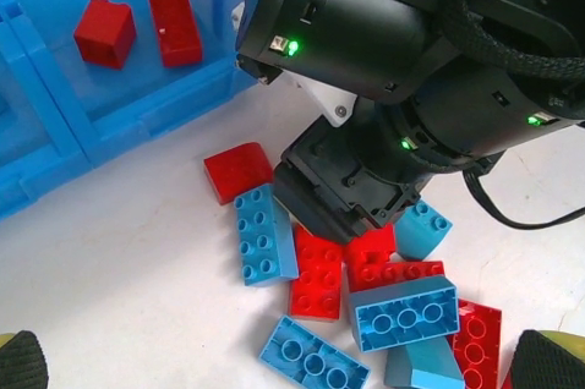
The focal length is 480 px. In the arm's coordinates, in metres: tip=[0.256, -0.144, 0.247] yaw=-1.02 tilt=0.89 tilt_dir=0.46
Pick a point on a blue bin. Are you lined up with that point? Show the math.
Blue bin: at (11, 190)
Going straight down, the gripper lands at: (237, 386)
Offset right in the picture ≈ -0.141 m
Offset up in the picture ≈ 0.109 m
Picture right, in the arm's axes = (cos(yaw), sin(yaw)) = (cos(-1.02), sin(-1.02)) = (0.523, -0.852)
Picture up, in the arm's axes = (-sin(yaw), cos(yaw)) = (0.852, 0.523)
Move = offset right * picture right + offset up * picture up = -0.141 * (0.523, -0.852) + 0.109 * (0.852, 0.523) = (0.019, 0.177) m
Target = tip + move = (0.256, -0.144) + (0.019, 0.177) = (0.275, 0.033) m
Distance to move = sqrt(0.019^2 + 0.177^2) = 0.178 m
Lined up (within 0.02 m)? 0.178 >= 0.02, so no
